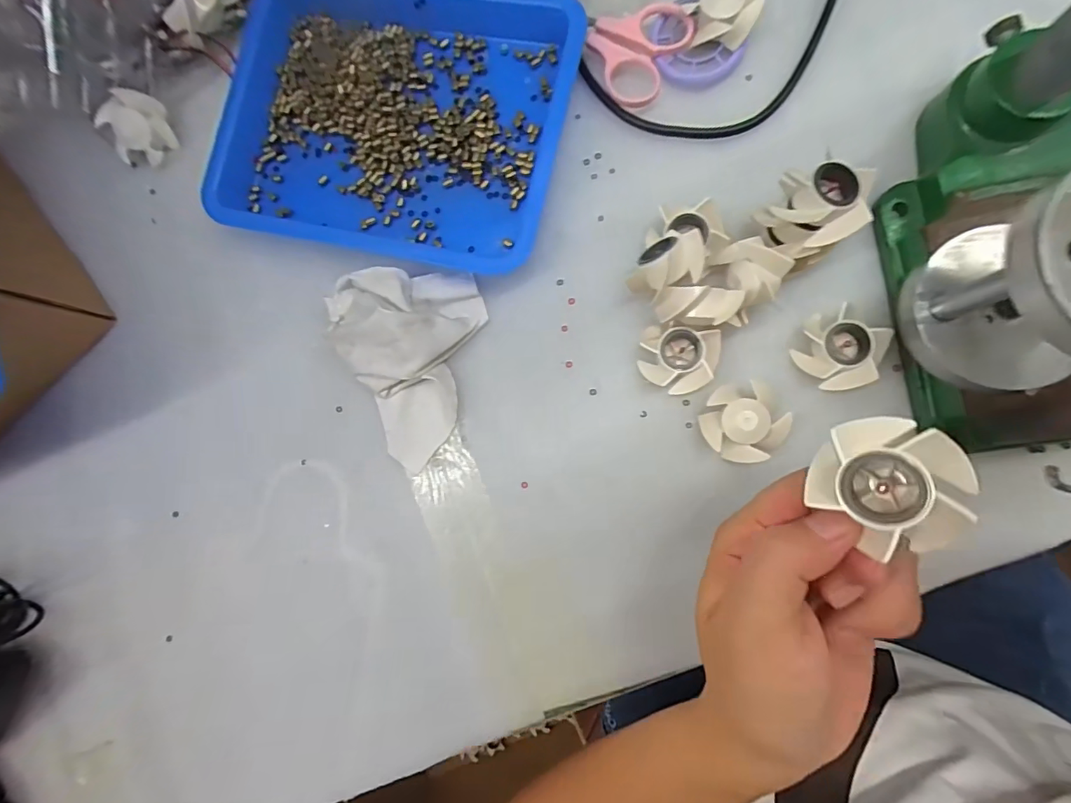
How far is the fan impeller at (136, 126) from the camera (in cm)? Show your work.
Endpoints: (109, 91), (164, 158)
Real span ≈ 5.8 cm
Span in the image = √((164 − 109)² + (158 − 91)²) = 87 px
Focal length ≈ 480 px
Depth = focal length × real span ÷ span in the image = 480 × 5.8 ÷ 87 = 32.0 cm
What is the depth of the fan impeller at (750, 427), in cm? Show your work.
Endpoints: (709, 396), (770, 457)
Real span ≈ 4.7 cm
Span in the image = √((770 − 709)² + (457 − 396)²) = 86 px
Depth = focal length × real span ÷ span in the image = 480 × 4.7 ÷ 86 = 26.2 cm
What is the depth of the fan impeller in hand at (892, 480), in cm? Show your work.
Endpoints: (803, 489), (979, 489)
Real span ≈ 5.8 cm
Span in the image = 979 − 803 = 176 px
Depth = focal length × real span ÷ span in the image = 480 × 5.8 ÷ 176 = 15.8 cm
